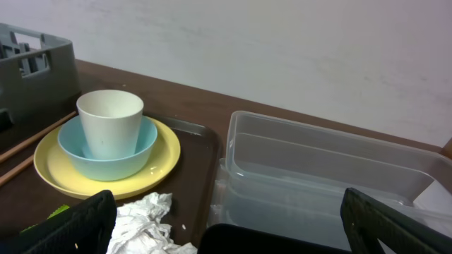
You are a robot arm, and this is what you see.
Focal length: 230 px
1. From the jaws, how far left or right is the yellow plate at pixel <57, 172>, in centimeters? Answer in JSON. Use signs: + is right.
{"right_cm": -20.9}
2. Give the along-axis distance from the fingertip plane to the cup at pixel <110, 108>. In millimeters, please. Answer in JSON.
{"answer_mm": 212}
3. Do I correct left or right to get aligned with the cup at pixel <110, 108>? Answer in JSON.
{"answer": "left"}
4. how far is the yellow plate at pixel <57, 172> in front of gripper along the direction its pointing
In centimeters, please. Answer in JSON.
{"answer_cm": 16.1}
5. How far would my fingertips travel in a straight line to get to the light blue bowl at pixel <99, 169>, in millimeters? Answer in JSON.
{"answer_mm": 232}
